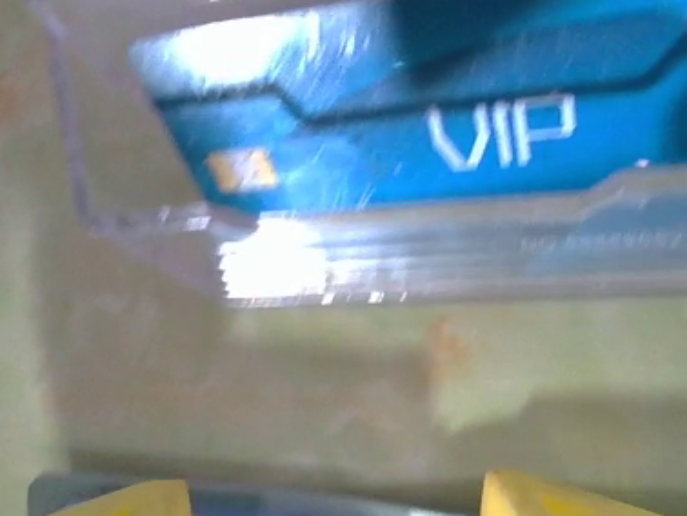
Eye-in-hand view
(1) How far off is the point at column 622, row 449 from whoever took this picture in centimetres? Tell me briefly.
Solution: Somewhere near 13.1 centimetres.
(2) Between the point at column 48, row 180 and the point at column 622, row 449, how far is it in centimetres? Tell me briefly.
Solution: I get 13.8 centimetres.
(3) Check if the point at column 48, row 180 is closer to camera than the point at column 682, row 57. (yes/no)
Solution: No
